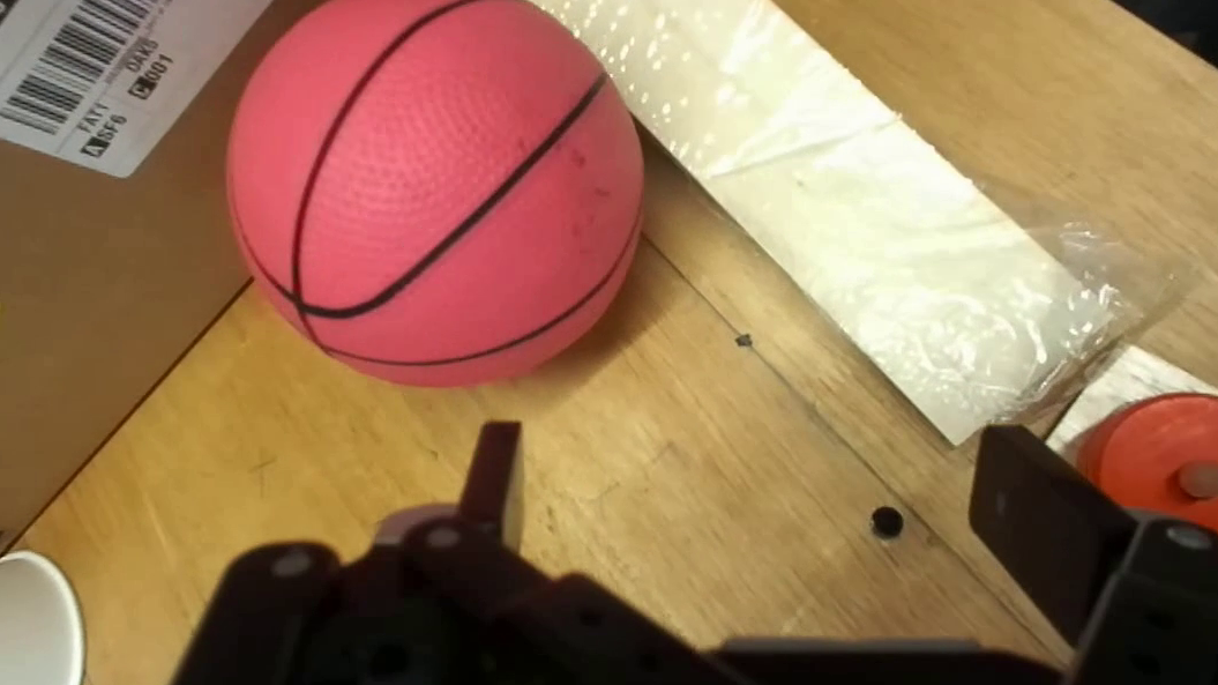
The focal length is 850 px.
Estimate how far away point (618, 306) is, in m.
0.293
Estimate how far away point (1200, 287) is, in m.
0.224
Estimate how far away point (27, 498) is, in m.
0.379
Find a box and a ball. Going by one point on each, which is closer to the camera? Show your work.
Box: at (92, 260), depth ≈ 29.9 cm
Ball: at (440, 181), depth ≈ 19.2 cm
Compare the depths: 19.2 < 29.9
Answer: ball
